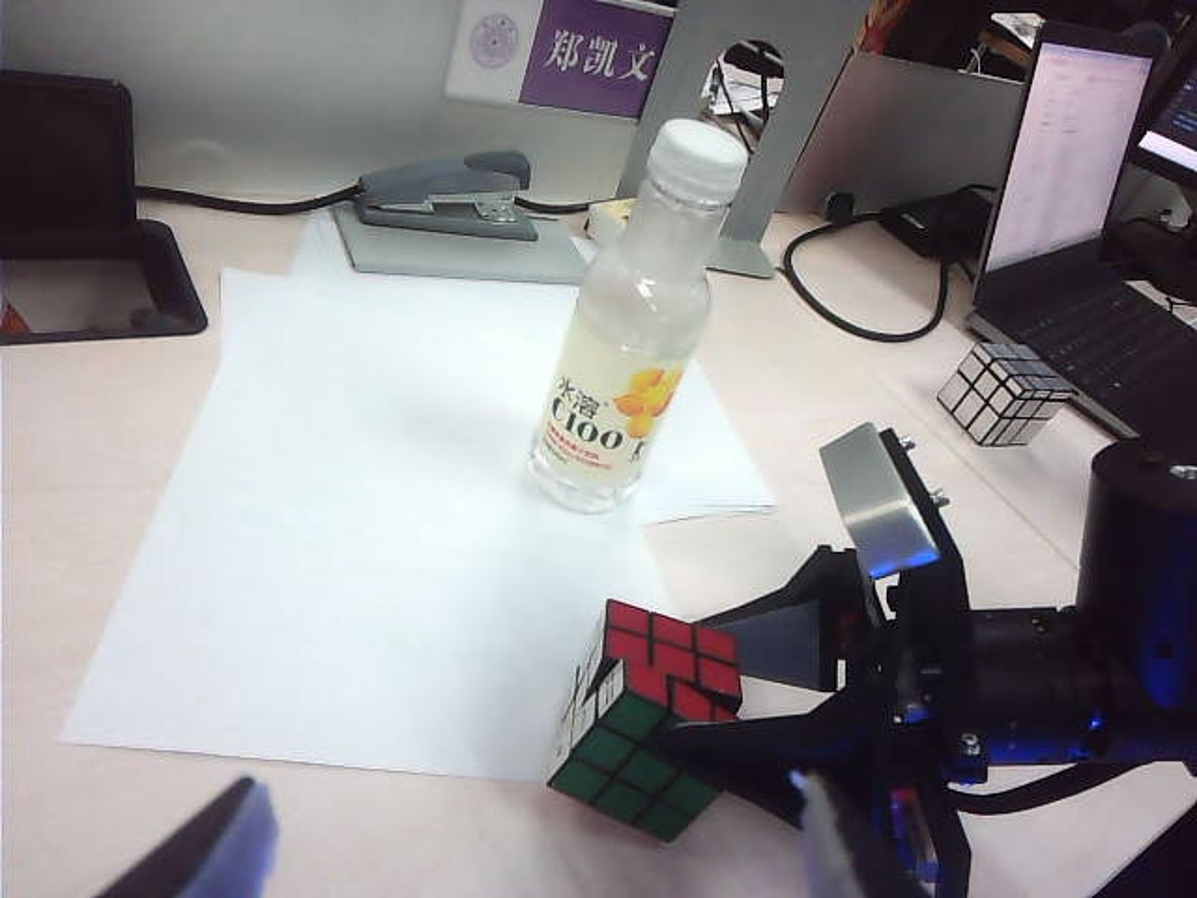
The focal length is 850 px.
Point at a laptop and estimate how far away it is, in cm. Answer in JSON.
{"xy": [1050, 298], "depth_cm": 88.8}
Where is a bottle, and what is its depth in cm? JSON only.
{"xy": [642, 309], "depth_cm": 38.7}
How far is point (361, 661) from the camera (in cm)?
35.7
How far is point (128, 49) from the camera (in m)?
0.49
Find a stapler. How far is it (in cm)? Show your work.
Location: (446, 195)
Endpoints: (358, 196), (515, 196)
Span in pixels = 515 - 358 = 157 px
Actual span ≈ 11.3 cm
Depth = focal length × actual span / span in pixels = 850 × 11.3 / 157 = 61.2 cm
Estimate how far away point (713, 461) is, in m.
0.54
